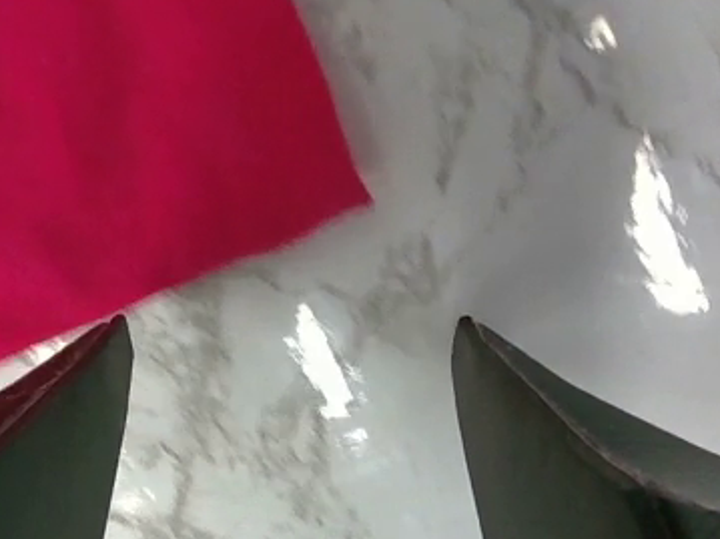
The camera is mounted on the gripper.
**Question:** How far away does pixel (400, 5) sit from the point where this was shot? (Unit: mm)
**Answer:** 135 millimeters

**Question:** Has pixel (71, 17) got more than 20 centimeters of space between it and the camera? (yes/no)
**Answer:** No

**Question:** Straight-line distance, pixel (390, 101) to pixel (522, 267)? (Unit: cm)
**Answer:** 3.9 centimeters

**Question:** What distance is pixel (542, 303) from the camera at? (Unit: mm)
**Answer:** 150 millimeters

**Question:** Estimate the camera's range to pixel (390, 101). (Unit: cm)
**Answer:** 14.1 centimeters

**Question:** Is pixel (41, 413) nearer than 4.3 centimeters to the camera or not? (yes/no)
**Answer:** No

